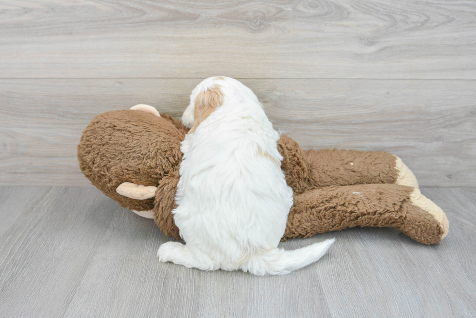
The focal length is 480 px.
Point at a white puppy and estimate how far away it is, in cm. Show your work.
Location: (233, 187)
Edge pixels: (215, 78), (245, 270)
Size in pixels = sqrt((245 - 215)**2 + (270 - 78)**2) = 194 px
Actual size ~ 25.2 cm
Depth = focal length * actual size / size in pixels = 480 * 25.2 / 194 = 62.4 cm
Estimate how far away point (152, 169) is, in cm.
65.2
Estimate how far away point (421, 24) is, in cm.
73.7
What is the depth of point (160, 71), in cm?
75.7
